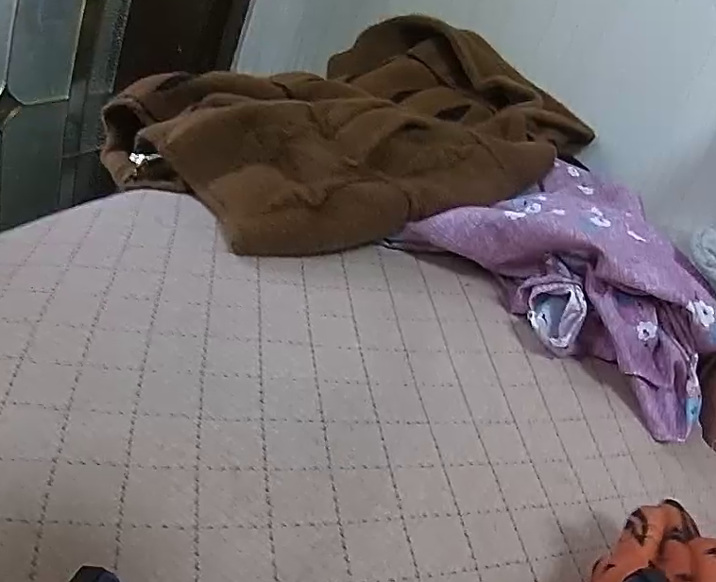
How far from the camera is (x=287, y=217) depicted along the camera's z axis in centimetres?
43.3

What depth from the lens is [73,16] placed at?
626 mm

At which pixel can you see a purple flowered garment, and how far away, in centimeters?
(605,265), 41.0 centimeters

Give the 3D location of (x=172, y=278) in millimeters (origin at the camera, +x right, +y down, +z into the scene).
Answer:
(-124, -11, 377)

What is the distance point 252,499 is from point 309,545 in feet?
0.111

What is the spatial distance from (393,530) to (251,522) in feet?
0.226

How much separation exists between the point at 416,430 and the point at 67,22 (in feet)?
2.183

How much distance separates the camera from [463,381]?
0.385 m

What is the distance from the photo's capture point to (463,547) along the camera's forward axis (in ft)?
0.858

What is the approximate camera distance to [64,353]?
284mm

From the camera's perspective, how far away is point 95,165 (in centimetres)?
79.9

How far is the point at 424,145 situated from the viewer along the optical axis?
1.685 feet

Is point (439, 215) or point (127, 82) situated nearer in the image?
point (439, 215)

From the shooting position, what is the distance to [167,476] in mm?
241

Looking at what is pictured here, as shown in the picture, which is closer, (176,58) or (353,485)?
(353,485)

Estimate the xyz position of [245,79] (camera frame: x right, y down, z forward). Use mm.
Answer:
(-114, -221, 565)

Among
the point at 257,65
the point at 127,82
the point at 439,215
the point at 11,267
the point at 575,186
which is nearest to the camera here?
the point at 11,267

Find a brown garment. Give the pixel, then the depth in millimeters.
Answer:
(343, 140), 489 millimeters

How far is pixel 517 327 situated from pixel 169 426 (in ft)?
0.978

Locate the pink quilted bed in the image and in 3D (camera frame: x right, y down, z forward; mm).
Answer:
(180,462), at (-83, 77, 251)
